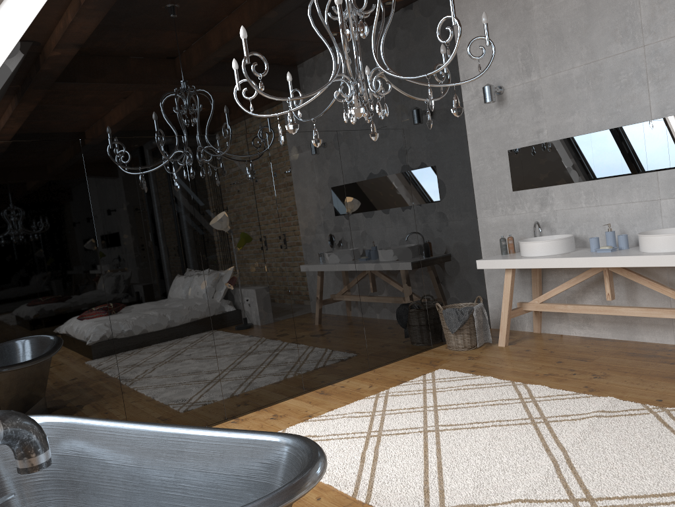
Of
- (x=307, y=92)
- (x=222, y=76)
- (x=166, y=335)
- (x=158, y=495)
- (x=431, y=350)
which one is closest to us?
(x=158, y=495)

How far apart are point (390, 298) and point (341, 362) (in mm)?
727

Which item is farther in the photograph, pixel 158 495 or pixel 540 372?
pixel 540 372

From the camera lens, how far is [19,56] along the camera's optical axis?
340 centimetres

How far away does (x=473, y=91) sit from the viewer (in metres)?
5.55

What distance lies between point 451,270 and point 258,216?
2086mm

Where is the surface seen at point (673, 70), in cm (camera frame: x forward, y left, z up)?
(415, -238, 130)

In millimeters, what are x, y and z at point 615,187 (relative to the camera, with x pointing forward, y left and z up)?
(4605, -2189, 517)

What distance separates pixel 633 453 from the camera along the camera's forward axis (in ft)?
9.14

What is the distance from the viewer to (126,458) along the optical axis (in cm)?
246

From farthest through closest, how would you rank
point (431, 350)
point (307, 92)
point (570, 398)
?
1. point (431, 350)
2. point (307, 92)
3. point (570, 398)

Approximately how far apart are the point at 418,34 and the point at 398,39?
28 centimetres

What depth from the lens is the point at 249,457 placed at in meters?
2.15

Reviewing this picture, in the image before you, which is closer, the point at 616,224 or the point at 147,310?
the point at 147,310

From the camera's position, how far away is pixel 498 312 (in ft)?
18.7

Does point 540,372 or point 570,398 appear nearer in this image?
point 570,398

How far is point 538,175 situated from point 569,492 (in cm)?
322

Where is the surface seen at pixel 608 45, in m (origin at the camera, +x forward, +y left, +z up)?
(4.48, -2.08, 1.59)

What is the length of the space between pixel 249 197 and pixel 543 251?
7.77ft

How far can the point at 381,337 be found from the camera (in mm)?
4967

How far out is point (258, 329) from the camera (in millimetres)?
4274

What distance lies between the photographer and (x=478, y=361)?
186 inches

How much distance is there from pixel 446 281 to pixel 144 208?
287 cm
